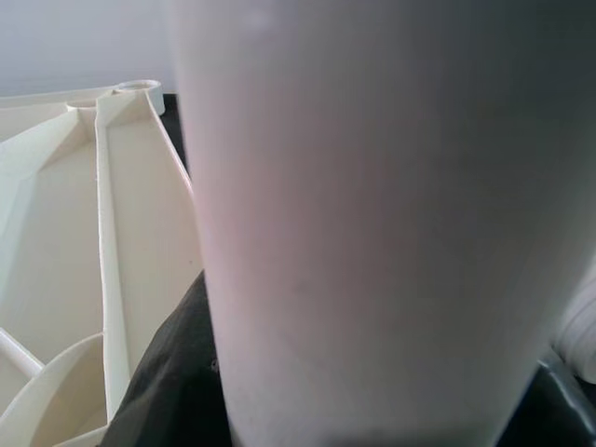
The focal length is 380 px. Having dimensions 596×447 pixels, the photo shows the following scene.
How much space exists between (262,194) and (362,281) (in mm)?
17

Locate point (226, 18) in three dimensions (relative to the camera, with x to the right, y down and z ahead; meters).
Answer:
(-0.015, -0.041, 0.077)

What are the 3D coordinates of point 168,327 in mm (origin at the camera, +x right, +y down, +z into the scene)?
(-23, 19, 67)

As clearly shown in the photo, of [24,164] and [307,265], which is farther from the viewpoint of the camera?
[24,164]

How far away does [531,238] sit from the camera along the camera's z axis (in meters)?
0.049

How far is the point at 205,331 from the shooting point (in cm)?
6.4

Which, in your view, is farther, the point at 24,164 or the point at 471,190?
the point at 24,164

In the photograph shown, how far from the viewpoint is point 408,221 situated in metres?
0.046

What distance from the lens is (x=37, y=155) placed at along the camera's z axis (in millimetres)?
288

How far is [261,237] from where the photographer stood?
50 millimetres

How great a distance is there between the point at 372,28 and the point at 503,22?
0.014 metres

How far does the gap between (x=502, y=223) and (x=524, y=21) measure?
23mm

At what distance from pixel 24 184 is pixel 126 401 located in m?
0.264

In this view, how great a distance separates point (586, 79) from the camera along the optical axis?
42mm

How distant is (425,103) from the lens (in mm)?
42

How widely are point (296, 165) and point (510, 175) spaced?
0.026 m

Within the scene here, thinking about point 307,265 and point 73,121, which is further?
point 73,121

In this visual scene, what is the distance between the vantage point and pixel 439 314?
0.051 meters

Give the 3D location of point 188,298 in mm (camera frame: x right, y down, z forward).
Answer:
(-21, 15, 71)

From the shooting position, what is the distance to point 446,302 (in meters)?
0.050

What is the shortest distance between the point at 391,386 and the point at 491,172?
0.033 metres
